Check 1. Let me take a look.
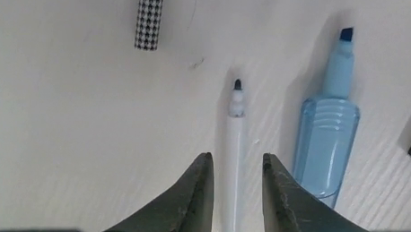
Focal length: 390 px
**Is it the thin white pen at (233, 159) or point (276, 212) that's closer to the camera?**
It looks like point (276, 212) is nearer.

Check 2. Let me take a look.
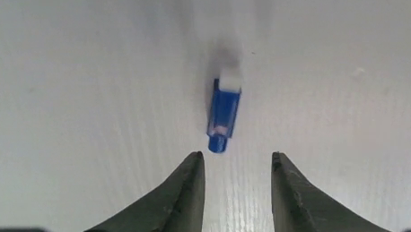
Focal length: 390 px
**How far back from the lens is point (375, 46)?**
The depth is 16.2 centimeters.

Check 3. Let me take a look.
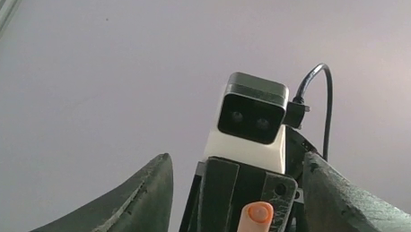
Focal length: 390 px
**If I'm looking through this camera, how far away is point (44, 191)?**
I'd say 83.2 centimeters.

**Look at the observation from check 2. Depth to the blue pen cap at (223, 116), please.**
Maybe 16.9 centimeters.

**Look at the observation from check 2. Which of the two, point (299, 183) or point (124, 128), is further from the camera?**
Point (124, 128), I'd say.

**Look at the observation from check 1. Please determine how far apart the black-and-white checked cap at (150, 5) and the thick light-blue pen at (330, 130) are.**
They're about 9.5 centimeters apart.

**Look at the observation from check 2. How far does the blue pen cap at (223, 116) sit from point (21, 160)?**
Approximately 10.6 centimeters.

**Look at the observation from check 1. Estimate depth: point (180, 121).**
It's roughly 18.3 centimeters from the lens.

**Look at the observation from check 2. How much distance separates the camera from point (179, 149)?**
About 19.4 centimeters from the camera.

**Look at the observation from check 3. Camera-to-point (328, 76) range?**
Estimated at 75.4 centimeters.

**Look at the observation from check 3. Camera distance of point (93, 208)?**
Point (93, 208) sits about 9.5 centimeters away.

